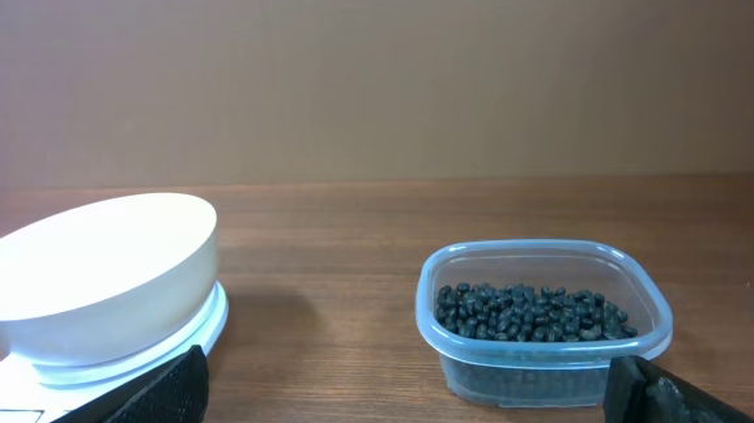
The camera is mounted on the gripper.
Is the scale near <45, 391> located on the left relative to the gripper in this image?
Yes
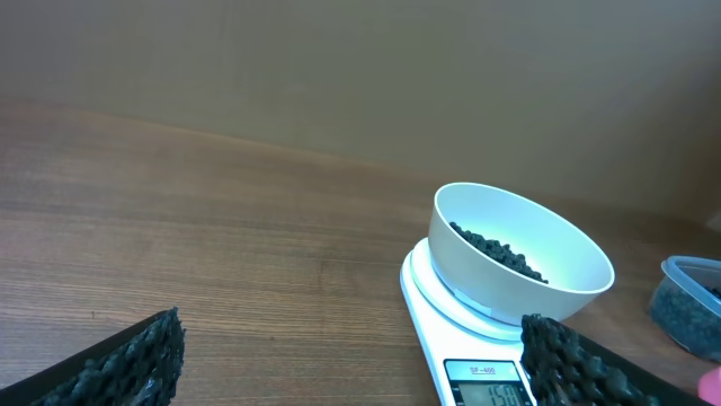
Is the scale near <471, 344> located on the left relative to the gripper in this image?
No
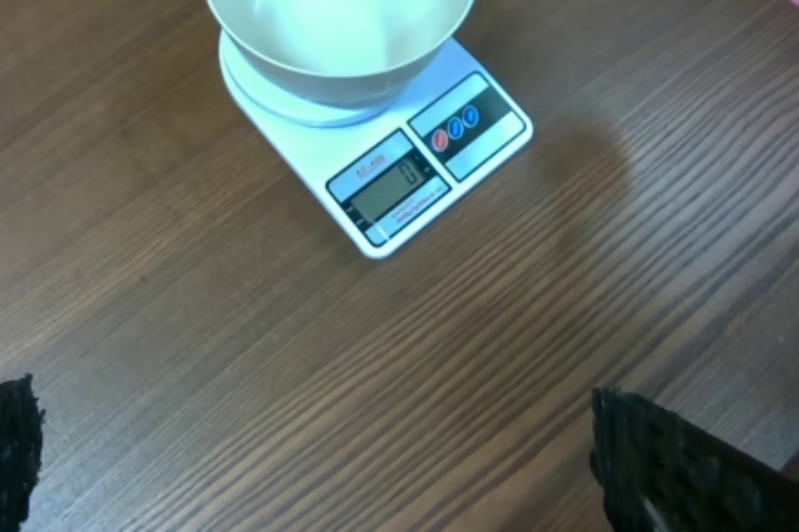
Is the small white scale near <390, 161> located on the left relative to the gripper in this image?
No
